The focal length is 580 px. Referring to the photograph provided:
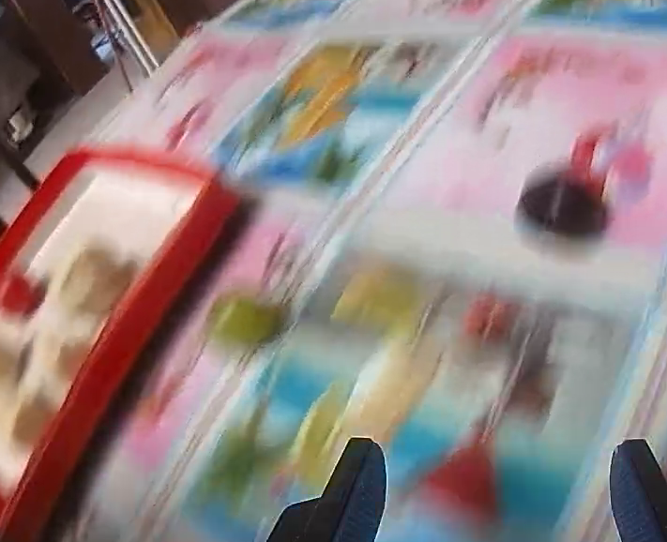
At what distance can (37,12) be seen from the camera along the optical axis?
3049 mm

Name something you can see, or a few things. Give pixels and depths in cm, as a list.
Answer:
- dark fruit [561,211]: 19.4 cm

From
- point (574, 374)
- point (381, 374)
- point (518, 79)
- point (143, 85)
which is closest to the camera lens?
point (574, 374)

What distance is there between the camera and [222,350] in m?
0.23

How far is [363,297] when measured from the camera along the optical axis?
0.21 m

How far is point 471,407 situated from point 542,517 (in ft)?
0.13

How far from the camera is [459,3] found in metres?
0.33

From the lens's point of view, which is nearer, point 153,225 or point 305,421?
point 305,421

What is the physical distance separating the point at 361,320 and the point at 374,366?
0.068 feet

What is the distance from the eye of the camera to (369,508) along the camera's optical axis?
101 millimetres

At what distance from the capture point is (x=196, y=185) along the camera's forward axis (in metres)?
0.28

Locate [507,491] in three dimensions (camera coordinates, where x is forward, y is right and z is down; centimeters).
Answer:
(14.5, 4.5, 6.1)

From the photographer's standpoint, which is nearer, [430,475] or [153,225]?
[430,475]

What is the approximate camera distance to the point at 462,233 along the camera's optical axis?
209mm

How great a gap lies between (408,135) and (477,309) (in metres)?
0.11

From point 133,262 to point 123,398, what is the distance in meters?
0.08

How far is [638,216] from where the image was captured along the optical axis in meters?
0.18

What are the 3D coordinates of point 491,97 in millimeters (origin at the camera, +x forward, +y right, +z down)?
(254, 70, -82)
